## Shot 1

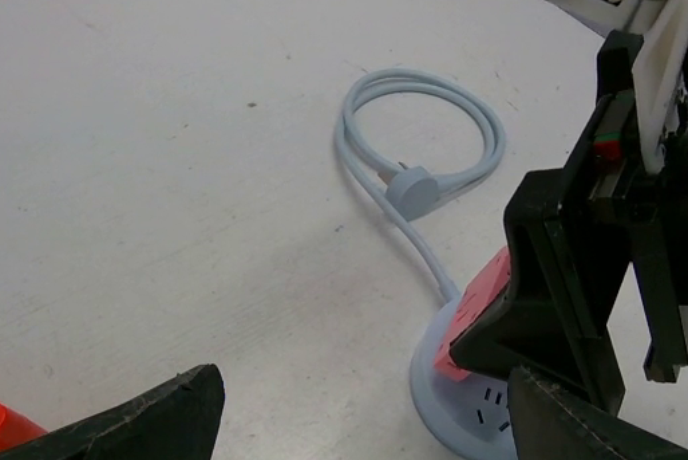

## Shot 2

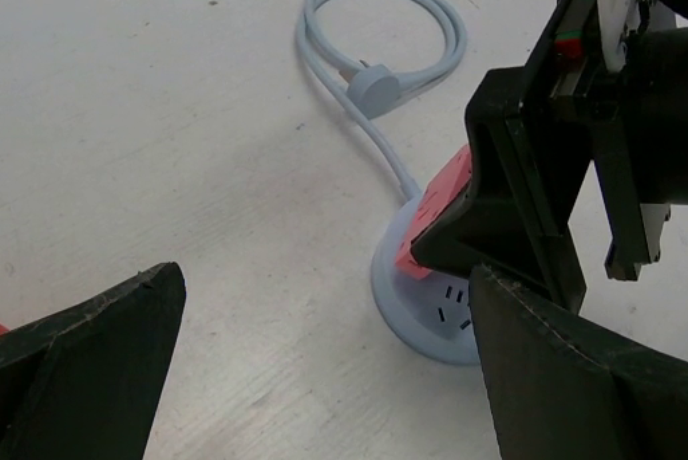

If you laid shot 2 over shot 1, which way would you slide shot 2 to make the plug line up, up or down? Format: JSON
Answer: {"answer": "down"}
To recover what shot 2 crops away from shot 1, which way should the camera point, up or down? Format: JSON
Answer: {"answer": "up"}
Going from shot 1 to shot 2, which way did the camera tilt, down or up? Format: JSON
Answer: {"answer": "down"}
